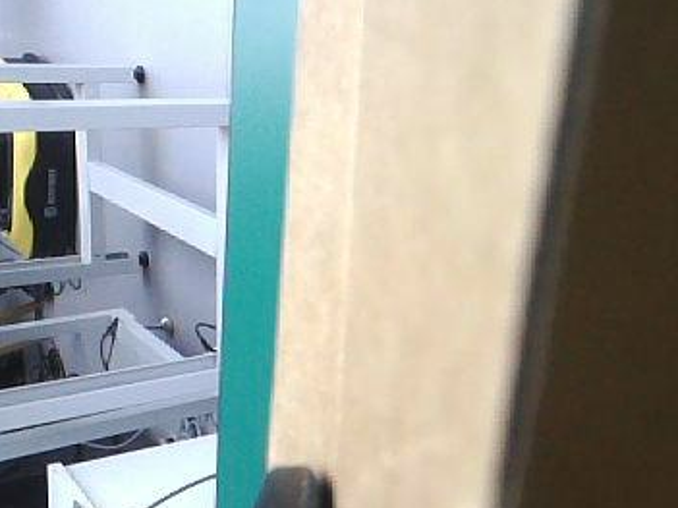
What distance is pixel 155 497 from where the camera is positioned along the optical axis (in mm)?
1553

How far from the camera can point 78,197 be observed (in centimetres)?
261.9

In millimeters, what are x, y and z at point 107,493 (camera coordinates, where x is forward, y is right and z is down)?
(1565, -382, 396)

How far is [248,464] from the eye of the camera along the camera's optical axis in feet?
1.978

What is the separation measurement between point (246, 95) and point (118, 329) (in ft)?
6.593

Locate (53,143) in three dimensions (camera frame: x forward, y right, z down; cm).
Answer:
(267.2, -79.6, -30.6)

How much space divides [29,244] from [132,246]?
36.6 cm

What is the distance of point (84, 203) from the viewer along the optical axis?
2.601 meters

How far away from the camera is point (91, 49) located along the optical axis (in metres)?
2.608

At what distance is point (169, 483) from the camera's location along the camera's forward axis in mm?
1596

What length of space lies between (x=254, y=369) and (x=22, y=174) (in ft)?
7.361

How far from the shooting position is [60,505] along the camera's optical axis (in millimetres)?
1605

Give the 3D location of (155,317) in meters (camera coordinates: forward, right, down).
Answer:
(2.464, -0.475, 0.166)

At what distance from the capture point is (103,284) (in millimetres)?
2728

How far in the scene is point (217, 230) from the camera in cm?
193.7
